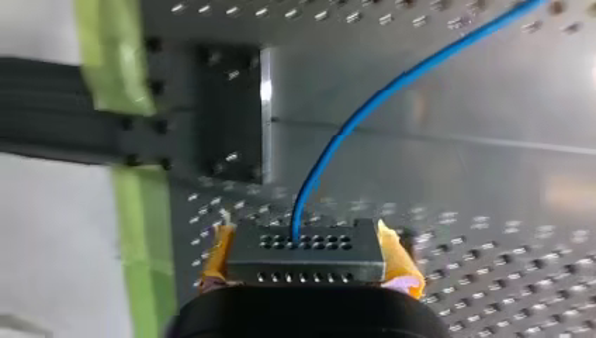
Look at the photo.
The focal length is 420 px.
- How far off is the green tape at (137, 204) from point (338, 109)?
- 188 mm
- Give me the range from the camera to point (522, 55).
- 245 mm
- Find out if the worktop at (450, 162) is farther than 130 mm from the camera
- yes
- The green tape at (137, 204) closer than 880 mm to the lens?
- yes
- point (271, 193) or point (550, 152) nearer to camera
- point (550, 152)
- Which is closest to the camera between point (338, 109) and point (156, 203)?
- point (338, 109)
- So how far is point (460, 214) from the worktop at (450, 162)?
- 37 mm
- Work out how far point (522, 121) is from the camera's viewpoint.
- 257 mm
